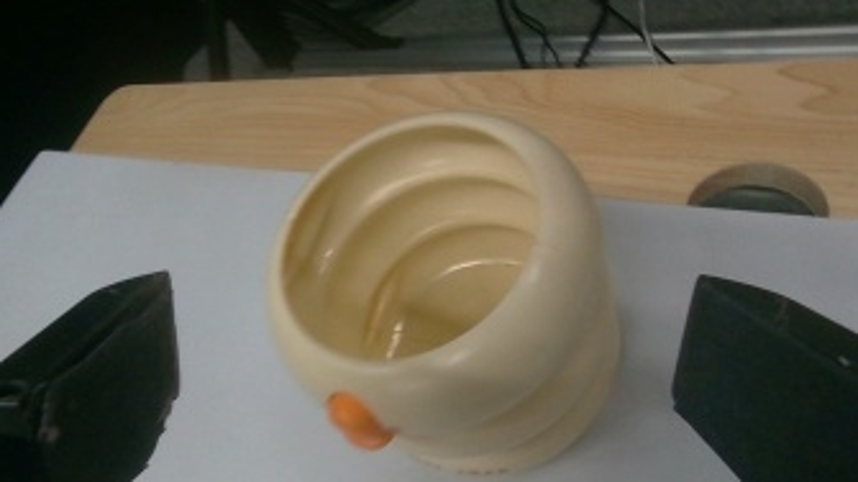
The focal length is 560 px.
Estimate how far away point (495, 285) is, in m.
0.232
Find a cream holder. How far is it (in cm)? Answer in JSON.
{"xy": [441, 298], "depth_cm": 23.7}
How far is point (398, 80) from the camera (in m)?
0.376
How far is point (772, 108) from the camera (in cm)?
25.6
